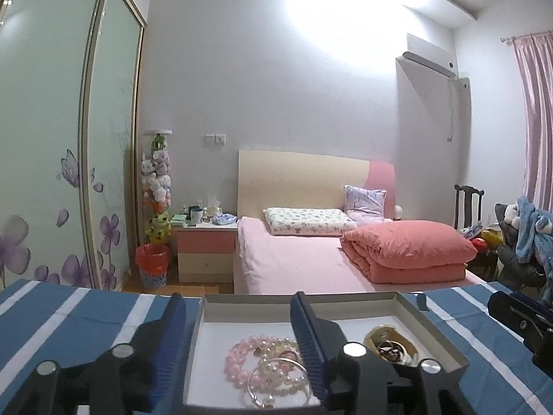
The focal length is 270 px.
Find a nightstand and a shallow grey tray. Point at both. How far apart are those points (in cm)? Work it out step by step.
Nightstand: at (206, 245), depth ≈ 198.8 cm
Shallow grey tray: at (228, 318), depth ≈ 37.9 cm
Difference in the image plane ≈ 22.6 cm
Depth difference = 198.8 - 37.9 = 160.9 cm
Straight-line distance = √(difference in the image plane² + depth difference²) = √(22.6² + 160.9²) = 162.5 cm
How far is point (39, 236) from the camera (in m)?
0.95
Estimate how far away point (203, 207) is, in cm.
223.4
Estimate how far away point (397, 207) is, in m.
2.25
